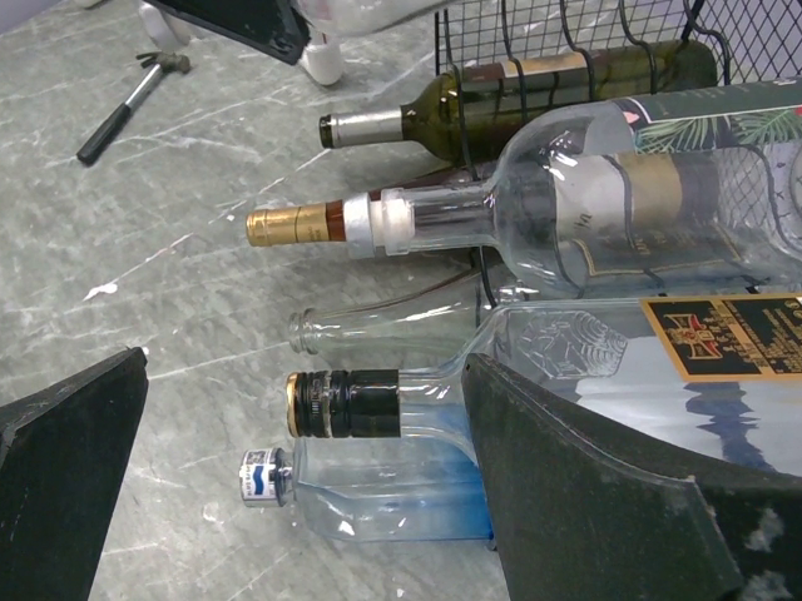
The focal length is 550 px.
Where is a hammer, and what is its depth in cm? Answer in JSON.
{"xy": [166, 61], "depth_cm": 62.1}
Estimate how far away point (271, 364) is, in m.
0.423
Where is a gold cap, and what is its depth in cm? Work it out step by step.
Pixel: (295, 224)
Edges: (245, 229), (325, 222)
Size in the image = √((325 - 245)² + (229 - 222)²) = 80 px
Physical size ≈ 6.1 cm
Depth = focal length × physical size / size in the image = 550 × 6.1 / 80 = 41.9 cm
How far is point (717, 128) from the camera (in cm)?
21.3
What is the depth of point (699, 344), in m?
0.195
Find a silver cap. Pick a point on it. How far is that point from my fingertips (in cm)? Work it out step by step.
Where the fingertips would meet: at (300, 366), depth ≈ 14.9 cm
Silver cap: at (262, 462), depth ≈ 31.6 cm
Forward = object depth - fingertip depth = 31.6 - 14.9 = 16.7 cm
Right of the fingertips ≈ -2.9 cm
Down from the fingertips ≈ 7.7 cm
Distance = √(forward² + right² + down²) = √(16.7² + (-2.9)² + 7.7²) = 18.6 cm
